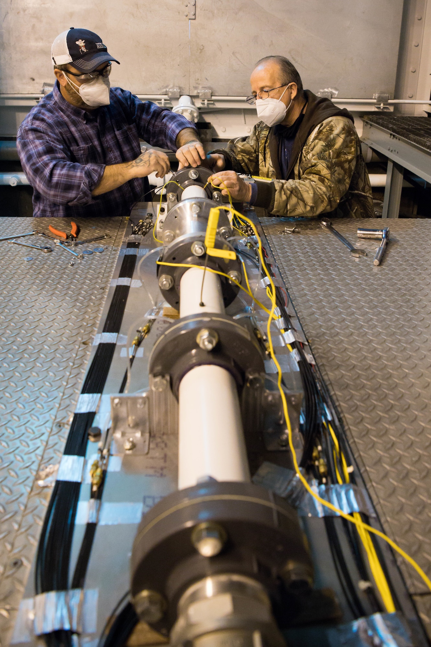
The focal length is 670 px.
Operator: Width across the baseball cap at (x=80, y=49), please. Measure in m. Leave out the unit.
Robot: 0.15
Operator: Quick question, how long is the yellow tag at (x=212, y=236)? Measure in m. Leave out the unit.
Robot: 0.12
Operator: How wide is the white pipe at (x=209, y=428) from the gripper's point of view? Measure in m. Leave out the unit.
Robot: 0.11
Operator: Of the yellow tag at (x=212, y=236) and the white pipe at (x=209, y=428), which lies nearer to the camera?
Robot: white pipe
